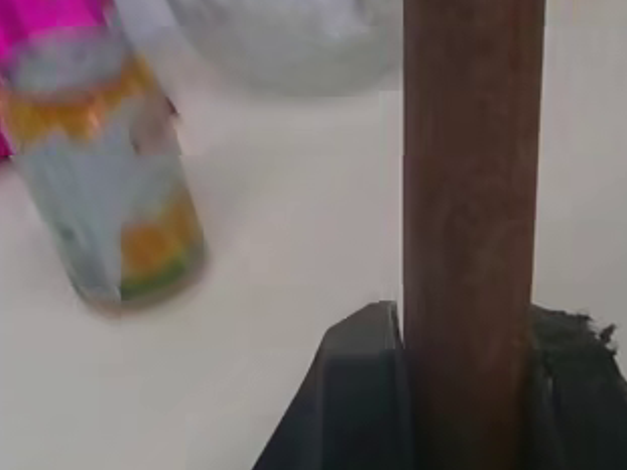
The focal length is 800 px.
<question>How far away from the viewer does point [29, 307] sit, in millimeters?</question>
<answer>394 mm</answer>
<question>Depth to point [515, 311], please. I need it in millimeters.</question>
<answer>74 mm</answer>
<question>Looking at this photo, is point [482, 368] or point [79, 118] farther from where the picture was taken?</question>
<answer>point [79, 118]</answer>
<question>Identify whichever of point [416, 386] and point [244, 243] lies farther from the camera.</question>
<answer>point [244, 243]</answer>
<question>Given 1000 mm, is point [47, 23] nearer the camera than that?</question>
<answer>yes</answer>
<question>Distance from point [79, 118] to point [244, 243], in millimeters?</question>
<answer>107 mm</answer>
